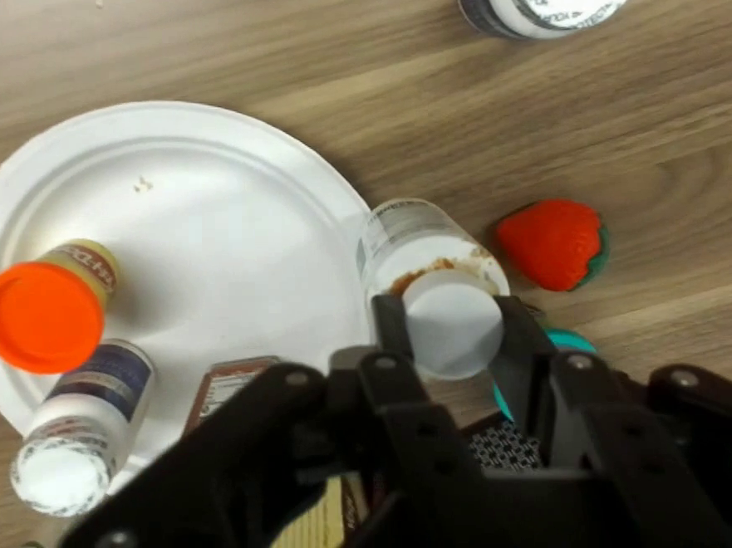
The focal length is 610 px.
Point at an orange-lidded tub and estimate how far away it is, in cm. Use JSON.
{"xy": [43, 312], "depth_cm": 26.1}
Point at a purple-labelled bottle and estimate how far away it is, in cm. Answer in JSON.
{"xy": [87, 427], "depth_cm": 25.8}
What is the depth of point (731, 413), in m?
0.108
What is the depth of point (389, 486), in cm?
9.4
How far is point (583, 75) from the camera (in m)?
0.284
